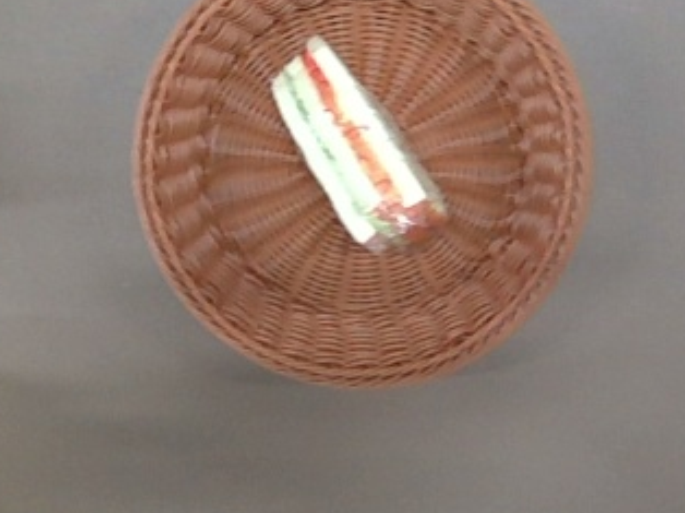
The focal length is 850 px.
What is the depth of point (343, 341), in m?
0.593
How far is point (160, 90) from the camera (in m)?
0.534
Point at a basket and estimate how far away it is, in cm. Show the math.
Location: (212, 254)
Edges: (136, 158), (590, 158)
Apparent size = 590 - 136 = 454 px
Actual size ~ 29.0 cm
Depth = focal length * actual size / apparent size = 850 * 29.0 / 454 = 54.3 cm
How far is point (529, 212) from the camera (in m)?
0.571
